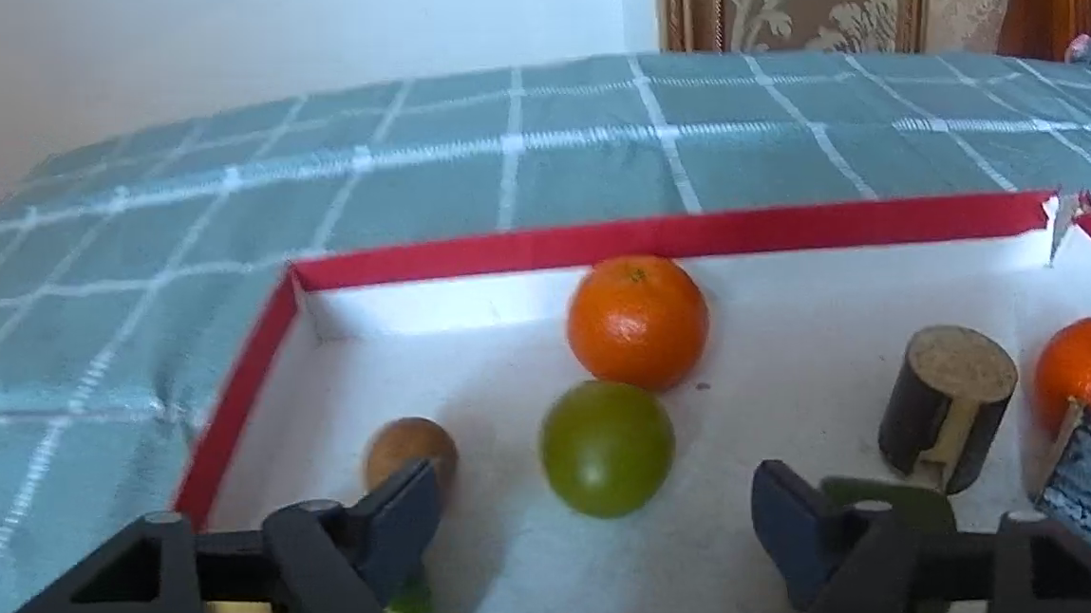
Measured across, the round green fruit @ column 608, row 437 comes to 3.3 cm.
